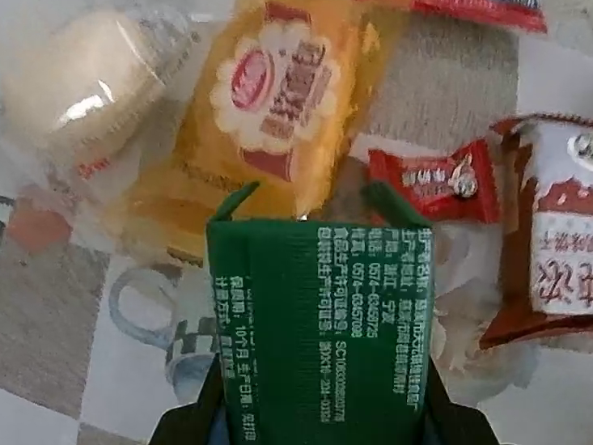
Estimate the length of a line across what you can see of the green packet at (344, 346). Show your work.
Physical size ≈ 3.8 cm
Edges: (219, 346), (429, 346)
Apparent size = 429 − 219 = 210 px
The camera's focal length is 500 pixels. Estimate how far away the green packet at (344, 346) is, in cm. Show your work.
Distance from the camera = focal length × physical size ÷ apparent size = 500 × 3.8 ÷ 210 = 9.0 cm
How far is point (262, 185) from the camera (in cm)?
12.8
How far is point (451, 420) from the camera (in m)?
0.089
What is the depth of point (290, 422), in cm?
9.2
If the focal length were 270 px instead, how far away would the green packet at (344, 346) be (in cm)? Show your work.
Distance from the camera = focal length × physical size ÷ apparent size = 270 × 3.8 ÷ 210 = 4.9 cm
